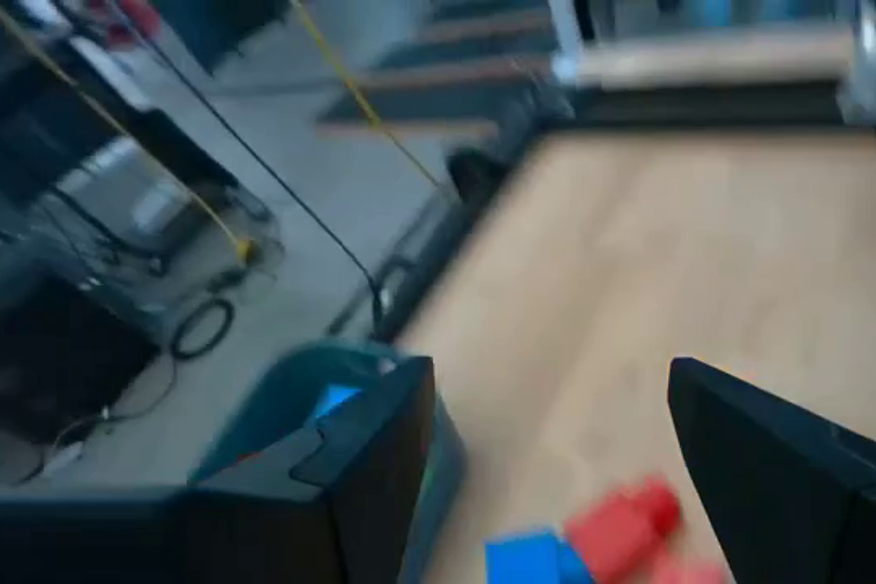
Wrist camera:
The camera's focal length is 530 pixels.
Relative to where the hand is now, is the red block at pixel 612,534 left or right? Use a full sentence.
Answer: To grasp the red block at pixel 612,534, the jaws have to slide right.
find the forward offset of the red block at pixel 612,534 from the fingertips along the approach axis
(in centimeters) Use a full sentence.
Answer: The approach-axis offset between the TCP and the red block at pixel 612,534 is 10.5 cm.
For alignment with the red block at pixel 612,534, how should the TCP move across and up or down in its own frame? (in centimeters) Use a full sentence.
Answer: The alignment correction needed for the red block at pixel 612,534 in the end effector's frame is 4.3 cm to the right and 14.1 cm down.
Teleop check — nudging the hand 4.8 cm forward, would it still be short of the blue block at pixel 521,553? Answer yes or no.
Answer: yes
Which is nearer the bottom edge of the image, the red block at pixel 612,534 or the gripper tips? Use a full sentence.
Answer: The red block at pixel 612,534 is closer to the bottom edge than the gripper tips.
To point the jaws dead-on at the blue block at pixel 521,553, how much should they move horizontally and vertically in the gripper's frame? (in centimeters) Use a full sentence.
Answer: The in-plane displacement from the gripper axis to the blue block at pixel 521,553 amounts to 0.1 cm to the left and 15.8 cm down.
